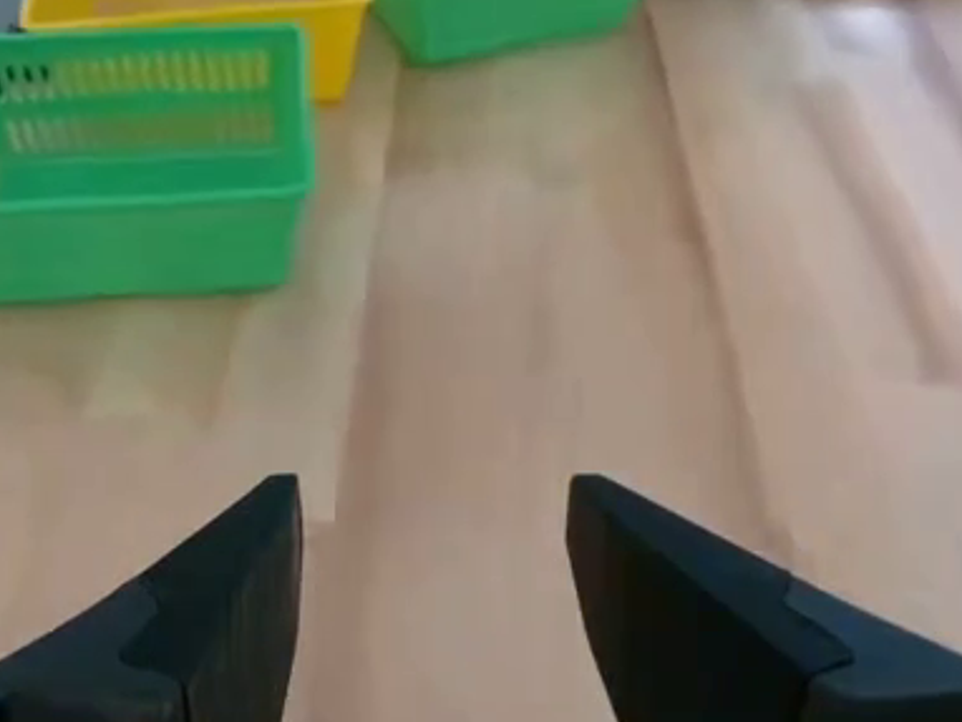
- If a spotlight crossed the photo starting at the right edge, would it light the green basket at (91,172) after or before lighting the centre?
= after
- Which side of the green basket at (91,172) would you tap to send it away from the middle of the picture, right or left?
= right
